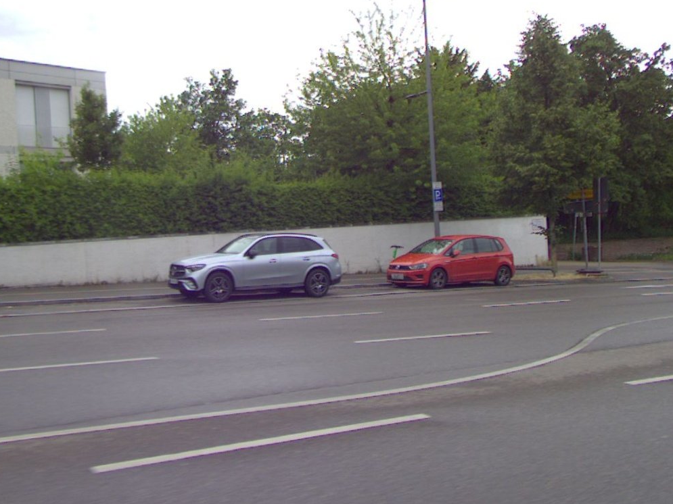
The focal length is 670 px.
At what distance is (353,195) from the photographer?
27.1 m

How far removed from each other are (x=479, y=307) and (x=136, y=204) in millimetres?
12199

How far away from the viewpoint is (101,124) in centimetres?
2229

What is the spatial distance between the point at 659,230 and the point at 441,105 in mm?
22756

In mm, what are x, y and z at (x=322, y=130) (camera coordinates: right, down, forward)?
(-669, -5063, 29056)

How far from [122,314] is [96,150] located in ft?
39.1

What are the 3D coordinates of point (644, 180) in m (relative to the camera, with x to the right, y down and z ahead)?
(18.15, -4.18, 43.18)

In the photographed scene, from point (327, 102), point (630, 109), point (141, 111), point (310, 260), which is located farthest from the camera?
point (141, 111)

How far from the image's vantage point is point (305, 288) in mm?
17603

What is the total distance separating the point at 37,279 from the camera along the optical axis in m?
19.6

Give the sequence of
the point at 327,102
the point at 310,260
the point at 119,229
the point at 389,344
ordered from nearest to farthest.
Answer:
the point at 389,344 < the point at 310,260 < the point at 119,229 < the point at 327,102

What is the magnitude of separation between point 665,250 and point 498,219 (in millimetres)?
14393

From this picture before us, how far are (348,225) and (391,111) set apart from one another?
203 inches

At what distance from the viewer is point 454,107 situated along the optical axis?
27.7 metres

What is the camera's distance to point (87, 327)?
10.6m

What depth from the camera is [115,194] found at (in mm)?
21322

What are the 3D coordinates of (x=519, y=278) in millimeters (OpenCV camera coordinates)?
(5744, 821, 22549)

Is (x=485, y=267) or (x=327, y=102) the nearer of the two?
(x=485, y=267)

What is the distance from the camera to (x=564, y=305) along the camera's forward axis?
1560 cm

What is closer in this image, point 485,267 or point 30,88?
point 485,267

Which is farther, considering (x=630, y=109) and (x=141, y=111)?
(x=141, y=111)

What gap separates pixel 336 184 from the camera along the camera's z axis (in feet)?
87.7

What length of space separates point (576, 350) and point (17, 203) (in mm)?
16447
